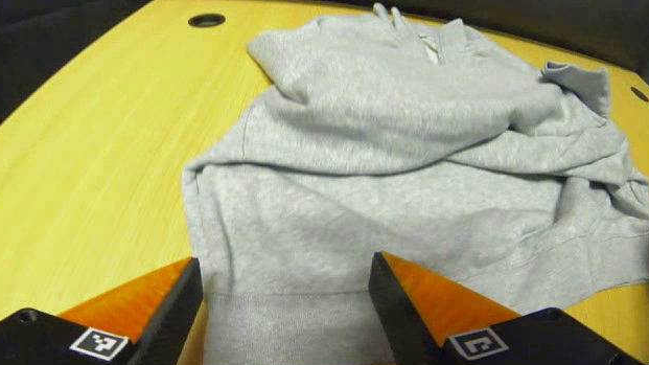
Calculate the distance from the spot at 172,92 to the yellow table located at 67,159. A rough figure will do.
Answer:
About 122mm.
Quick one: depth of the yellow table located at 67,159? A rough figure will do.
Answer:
About 207mm.
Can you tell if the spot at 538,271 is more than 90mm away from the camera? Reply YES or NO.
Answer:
YES.
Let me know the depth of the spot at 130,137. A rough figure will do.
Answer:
About 232mm.
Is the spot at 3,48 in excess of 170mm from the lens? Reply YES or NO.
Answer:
YES.
